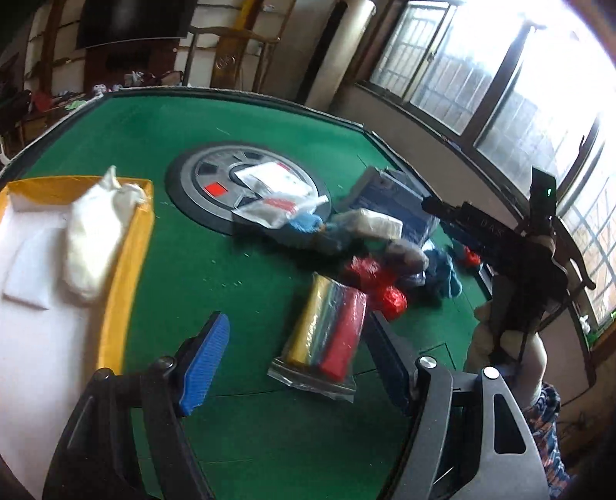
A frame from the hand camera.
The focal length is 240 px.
The distance between the lens and the green table at (250, 442) is 11 centimeters.
The distance between the lens and the spot at pixel (213, 331) is 10 centimeters.
The distance between the lens and the yellow-rimmed tray at (127, 269) is 13 centimeters.
